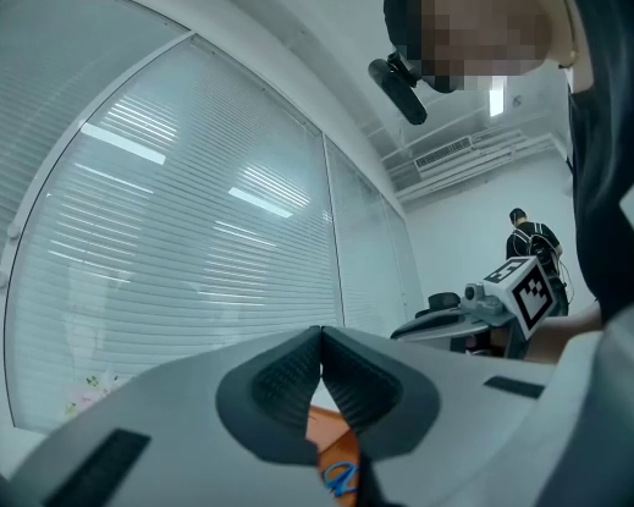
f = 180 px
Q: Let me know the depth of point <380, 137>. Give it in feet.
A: ~8.2 feet.
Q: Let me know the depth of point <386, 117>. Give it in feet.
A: ~6.6 feet.
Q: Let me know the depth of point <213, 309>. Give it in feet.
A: ~1.5 feet.
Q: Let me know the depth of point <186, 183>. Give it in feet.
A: ~1.5 feet.
